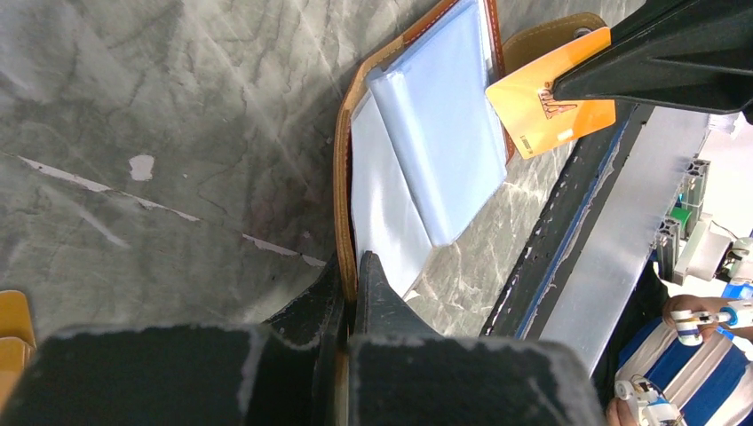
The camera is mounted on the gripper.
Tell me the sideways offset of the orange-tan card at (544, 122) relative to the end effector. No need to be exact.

Right by 10 cm

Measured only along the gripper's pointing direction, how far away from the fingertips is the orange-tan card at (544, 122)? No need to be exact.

9 cm

